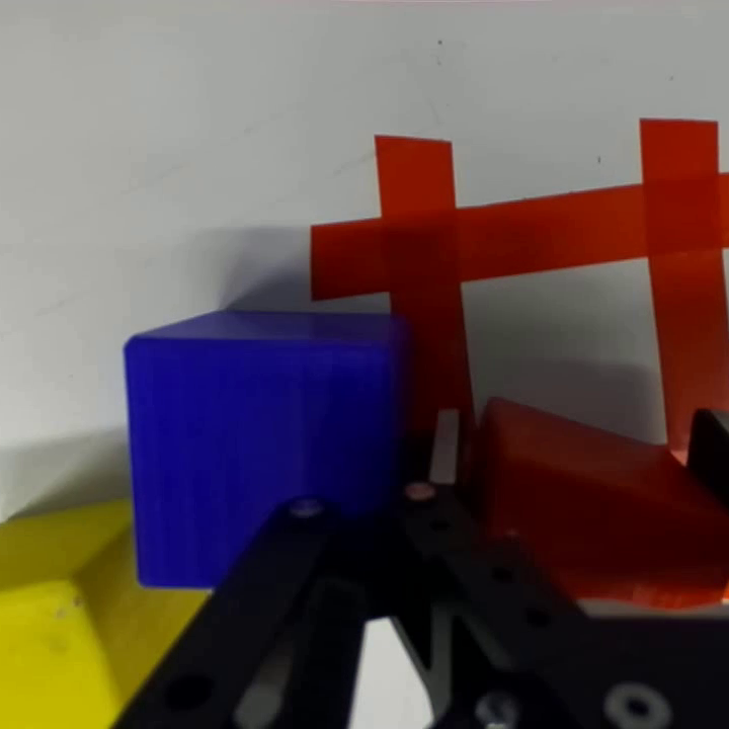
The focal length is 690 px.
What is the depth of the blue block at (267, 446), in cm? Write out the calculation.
True span ≈ 5.1 cm
Edges: (130, 454), (400, 439)
Apparent span = √((400 − 130)² + (454 − 439)²) = 270 px
Distance from the camera = focal length × true span / apparent span = 690 × 5.1 / 270 = 13.0 cm
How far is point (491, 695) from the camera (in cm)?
7.7
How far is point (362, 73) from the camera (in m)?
0.16
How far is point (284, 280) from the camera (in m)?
0.17
